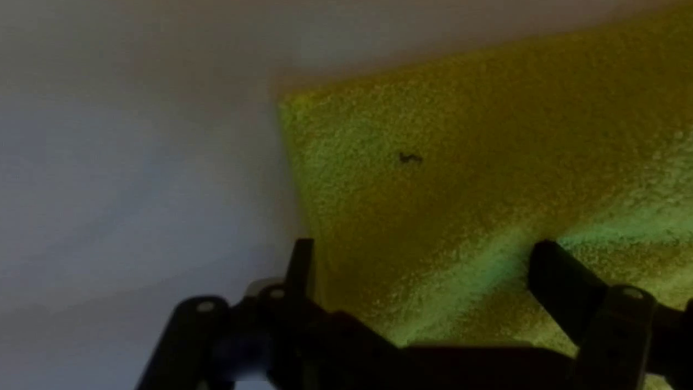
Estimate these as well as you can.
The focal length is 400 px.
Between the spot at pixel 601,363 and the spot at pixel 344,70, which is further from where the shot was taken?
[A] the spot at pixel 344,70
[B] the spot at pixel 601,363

A

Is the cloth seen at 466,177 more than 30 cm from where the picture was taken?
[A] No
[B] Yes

A

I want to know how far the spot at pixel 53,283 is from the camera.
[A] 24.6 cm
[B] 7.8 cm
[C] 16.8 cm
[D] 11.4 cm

C

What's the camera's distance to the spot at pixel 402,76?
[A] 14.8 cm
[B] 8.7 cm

A

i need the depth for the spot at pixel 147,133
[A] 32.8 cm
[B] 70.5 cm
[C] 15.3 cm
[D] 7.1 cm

C

